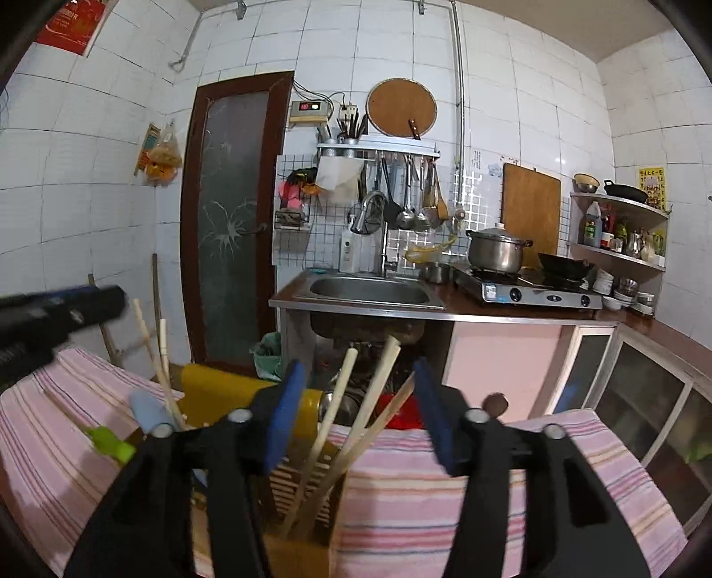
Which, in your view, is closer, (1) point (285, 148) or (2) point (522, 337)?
(2) point (522, 337)

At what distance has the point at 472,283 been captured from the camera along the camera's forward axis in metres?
1.04

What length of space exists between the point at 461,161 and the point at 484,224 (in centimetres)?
36.3

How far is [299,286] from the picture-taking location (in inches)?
41.13

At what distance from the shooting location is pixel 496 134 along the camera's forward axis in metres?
1.21

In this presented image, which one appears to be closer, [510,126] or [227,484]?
[227,484]

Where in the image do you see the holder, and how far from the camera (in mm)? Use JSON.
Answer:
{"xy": [223, 396], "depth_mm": 157}

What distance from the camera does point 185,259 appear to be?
4.779 ft

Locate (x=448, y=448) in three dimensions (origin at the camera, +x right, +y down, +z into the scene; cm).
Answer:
(2.7, 4.6, 6.8)

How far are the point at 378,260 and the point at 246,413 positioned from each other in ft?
4.28

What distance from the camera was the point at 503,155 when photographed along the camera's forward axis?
4.085 ft

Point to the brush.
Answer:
[111, 445]

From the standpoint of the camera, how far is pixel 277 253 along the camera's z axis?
1419 mm

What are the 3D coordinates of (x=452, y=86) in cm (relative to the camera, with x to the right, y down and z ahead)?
(53.7, -115.6, 115.2)

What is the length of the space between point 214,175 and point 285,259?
682 mm

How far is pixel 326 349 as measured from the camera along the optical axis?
1223mm

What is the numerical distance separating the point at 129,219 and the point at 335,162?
1.24 metres

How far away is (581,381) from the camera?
0.95 m

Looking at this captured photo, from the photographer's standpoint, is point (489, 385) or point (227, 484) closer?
point (227, 484)
